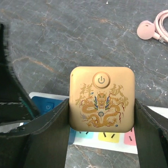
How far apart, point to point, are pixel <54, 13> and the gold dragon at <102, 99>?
34.0 cm

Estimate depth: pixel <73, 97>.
13.1 cm

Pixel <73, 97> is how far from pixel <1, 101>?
8.1 cm

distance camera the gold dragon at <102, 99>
12.5 cm

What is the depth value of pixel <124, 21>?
34.7 cm

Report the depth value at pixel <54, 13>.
39.2 cm

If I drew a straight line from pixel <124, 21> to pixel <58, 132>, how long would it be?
32.1 cm

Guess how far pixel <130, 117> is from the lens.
12.2 cm

